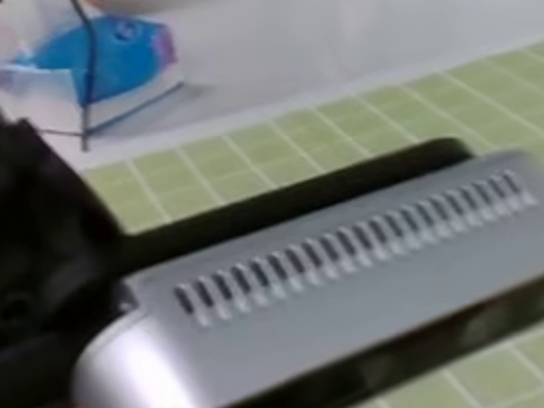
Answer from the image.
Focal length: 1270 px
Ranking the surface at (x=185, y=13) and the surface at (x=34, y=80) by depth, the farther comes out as the surface at (x=185, y=13).
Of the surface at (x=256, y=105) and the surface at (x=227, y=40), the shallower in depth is the surface at (x=256, y=105).
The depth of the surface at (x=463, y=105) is 99.5cm.
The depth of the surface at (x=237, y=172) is 93.7cm.
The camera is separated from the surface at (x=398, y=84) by 106.0cm.
